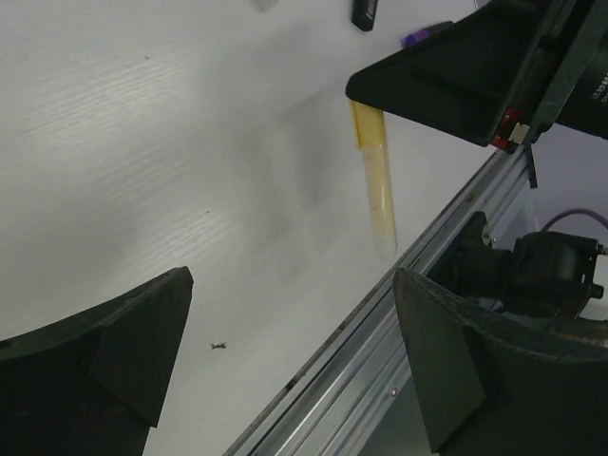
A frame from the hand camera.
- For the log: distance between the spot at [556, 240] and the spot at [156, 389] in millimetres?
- around 405 mm
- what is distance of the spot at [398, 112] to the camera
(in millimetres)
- around 200 mm
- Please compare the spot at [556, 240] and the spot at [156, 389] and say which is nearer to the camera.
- the spot at [156, 389]
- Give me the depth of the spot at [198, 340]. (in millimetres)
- around 248 mm
